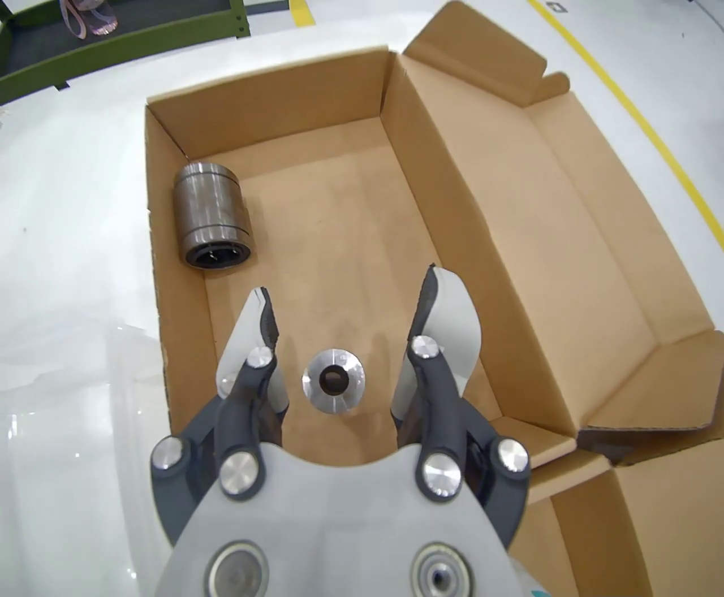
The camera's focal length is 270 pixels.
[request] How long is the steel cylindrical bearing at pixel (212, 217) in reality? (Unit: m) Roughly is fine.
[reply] 0.08 m
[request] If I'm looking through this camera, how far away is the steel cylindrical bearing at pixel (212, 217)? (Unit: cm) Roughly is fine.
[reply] 19 cm
